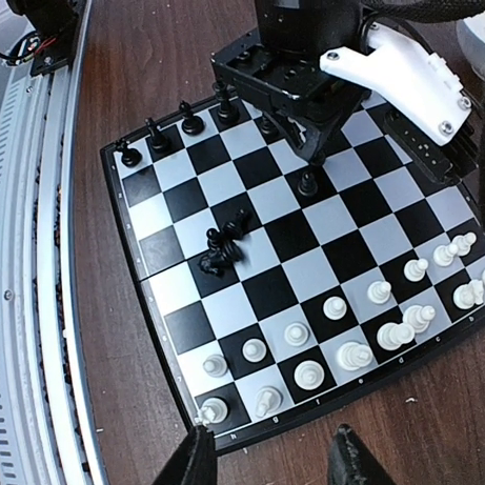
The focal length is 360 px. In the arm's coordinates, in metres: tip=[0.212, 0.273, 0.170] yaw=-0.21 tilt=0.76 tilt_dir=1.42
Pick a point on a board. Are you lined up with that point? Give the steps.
Board: at (343, 247)
Where the gripper would land if lowered straight down: (283, 402)
Gap right in the picture ≈ 0.047 m
Gap up in the picture ≈ 0.107 m
Picture right, in the arm's axes = (cos(yaw), sin(yaw)) = (cos(-0.21), sin(-0.21)) = (0.978, -0.208)
Picture up, in the arm's axes = (-sin(yaw), cos(yaw)) = (0.208, 0.978)
Move = gap right * picture right + gap up * picture up = 0.047 * (0.978, -0.208) + 0.107 * (0.208, 0.978) = (0.068, 0.095) m
Goal = tip + move = (0.212, 0.273) + (0.068, 0.095) = (0.280, 0.368) m
Distance to move = sqrt(0.068^2 + 0.095^2) = 0.117 m
Lined up (within 0.02 m)? 0.117 >= 0.02, so no
